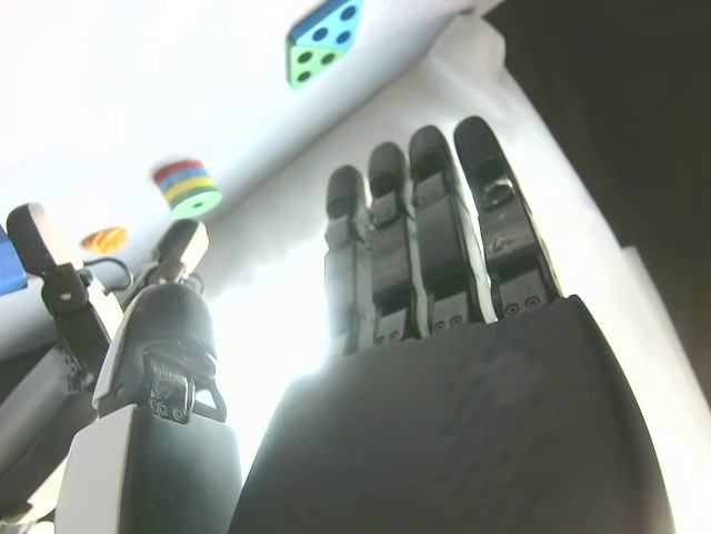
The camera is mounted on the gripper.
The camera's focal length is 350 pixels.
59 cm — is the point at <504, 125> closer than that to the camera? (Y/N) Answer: Y
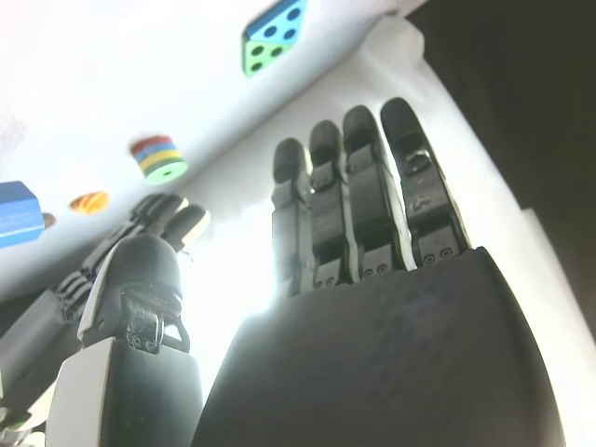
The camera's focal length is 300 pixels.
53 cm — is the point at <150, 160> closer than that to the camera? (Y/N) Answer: Y
